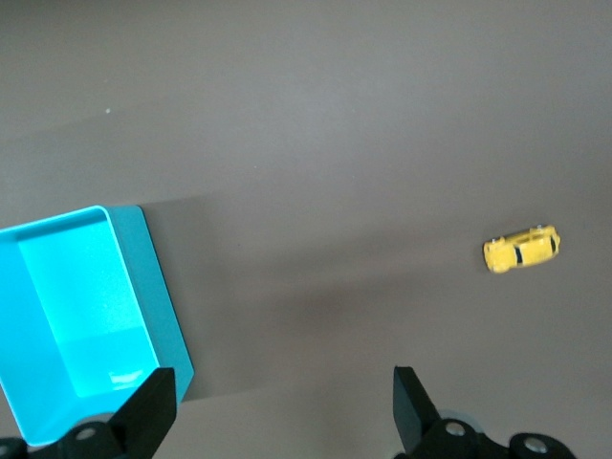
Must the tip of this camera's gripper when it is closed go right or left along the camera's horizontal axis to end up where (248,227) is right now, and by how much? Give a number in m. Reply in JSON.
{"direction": "left", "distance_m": 0.083}

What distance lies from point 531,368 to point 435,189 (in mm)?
332

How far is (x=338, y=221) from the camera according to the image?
561mm

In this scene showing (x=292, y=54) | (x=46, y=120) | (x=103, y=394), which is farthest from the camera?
(x=103, y=394)

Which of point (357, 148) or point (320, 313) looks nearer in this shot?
point (357, 148)

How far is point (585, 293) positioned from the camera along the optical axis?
0.561 meters

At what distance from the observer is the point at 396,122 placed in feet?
1.733

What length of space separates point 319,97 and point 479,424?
1.921ft

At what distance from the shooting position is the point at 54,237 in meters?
0.588

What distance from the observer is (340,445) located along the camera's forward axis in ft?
2.087

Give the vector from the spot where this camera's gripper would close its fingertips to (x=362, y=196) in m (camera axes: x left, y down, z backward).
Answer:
(-0.090, -0.117, -0.387)

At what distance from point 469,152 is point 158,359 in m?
0.531

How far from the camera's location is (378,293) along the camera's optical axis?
579 mm

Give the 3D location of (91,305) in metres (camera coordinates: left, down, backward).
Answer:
(0.360, 0.119, -0.608)

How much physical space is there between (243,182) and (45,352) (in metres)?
0.430

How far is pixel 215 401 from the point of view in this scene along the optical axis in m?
0.634

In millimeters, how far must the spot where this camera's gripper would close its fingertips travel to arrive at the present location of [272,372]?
486

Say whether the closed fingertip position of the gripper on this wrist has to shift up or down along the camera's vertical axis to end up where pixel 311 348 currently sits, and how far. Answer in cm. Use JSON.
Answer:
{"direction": "down", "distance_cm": 12.5}

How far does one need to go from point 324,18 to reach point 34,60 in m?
0.428

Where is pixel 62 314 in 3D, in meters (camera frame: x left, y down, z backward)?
(0.412, 0.135, -0.614)

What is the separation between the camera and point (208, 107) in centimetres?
53.9

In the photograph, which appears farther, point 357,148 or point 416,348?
point 416,348

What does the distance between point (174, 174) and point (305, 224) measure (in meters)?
0.213

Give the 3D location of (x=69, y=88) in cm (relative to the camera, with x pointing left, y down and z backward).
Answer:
(35.6, -21.6, -54.6)

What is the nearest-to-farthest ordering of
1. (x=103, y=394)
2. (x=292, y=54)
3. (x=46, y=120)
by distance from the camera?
(x=292, y=54) < (x=46, y=120) < (x=103, y=394)

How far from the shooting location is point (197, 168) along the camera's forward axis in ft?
1.830
